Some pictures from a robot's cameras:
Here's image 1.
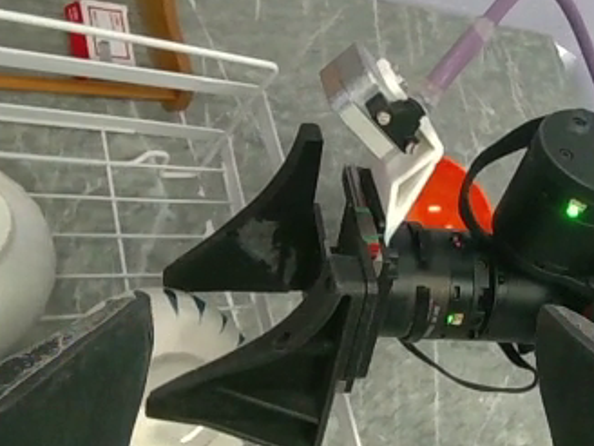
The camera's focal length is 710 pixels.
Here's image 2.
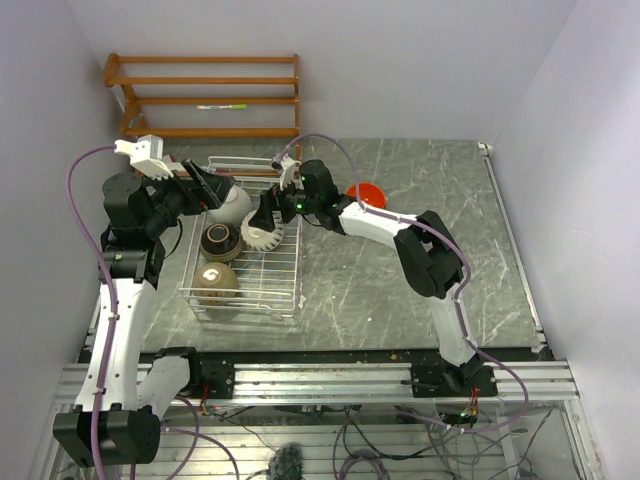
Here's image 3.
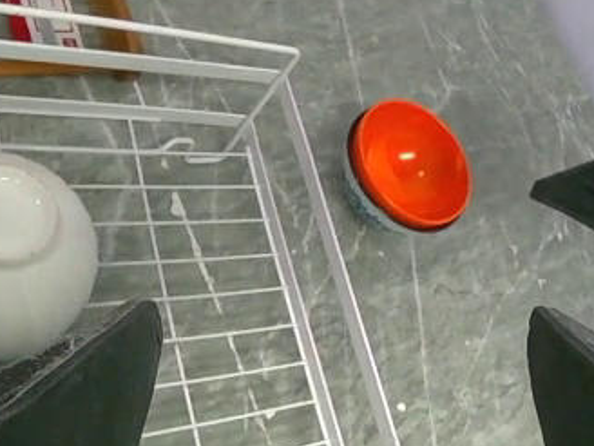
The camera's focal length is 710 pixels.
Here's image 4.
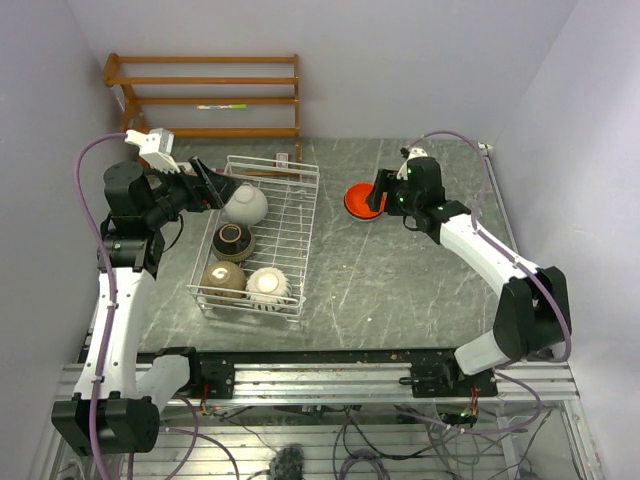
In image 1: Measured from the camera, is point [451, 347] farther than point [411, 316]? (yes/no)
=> yes
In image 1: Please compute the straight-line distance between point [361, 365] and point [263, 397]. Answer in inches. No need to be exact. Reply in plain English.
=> ~2 inches
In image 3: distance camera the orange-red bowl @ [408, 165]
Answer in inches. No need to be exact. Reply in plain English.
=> 24 inches.
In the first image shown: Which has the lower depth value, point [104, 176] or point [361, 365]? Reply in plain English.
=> Point [361, 365] sits closer.
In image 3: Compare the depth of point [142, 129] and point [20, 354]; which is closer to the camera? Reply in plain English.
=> That would be point [20, 354].
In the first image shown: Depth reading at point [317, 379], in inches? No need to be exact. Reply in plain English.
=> Approximately 12 inches.
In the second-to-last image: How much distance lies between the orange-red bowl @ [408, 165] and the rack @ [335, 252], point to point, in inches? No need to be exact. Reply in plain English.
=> Around 6 inches, point to point.
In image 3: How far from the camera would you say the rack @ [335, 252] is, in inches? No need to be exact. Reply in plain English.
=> 19 inches or so.
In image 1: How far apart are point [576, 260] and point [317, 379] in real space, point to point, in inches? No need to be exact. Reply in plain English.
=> 5 inches or so.
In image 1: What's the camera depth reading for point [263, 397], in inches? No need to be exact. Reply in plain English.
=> Around 12 inches.
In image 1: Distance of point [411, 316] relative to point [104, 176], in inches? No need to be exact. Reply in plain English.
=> It comes to 11 inches.
